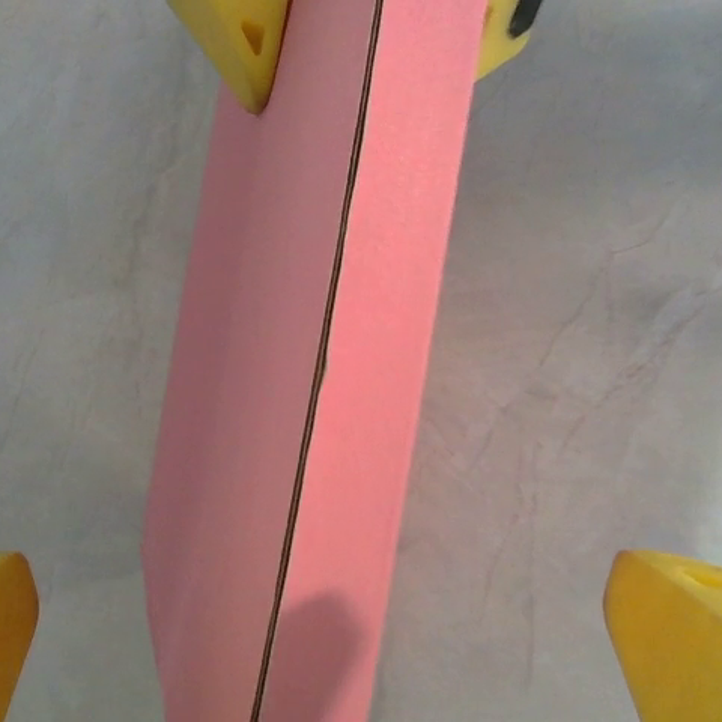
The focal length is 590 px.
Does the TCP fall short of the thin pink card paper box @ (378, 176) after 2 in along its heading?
no
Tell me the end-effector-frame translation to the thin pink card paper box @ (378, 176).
right: 0.4 in / up: 2.3 in / forward: 1.0 in
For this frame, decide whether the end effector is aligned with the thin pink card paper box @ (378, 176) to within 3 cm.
no
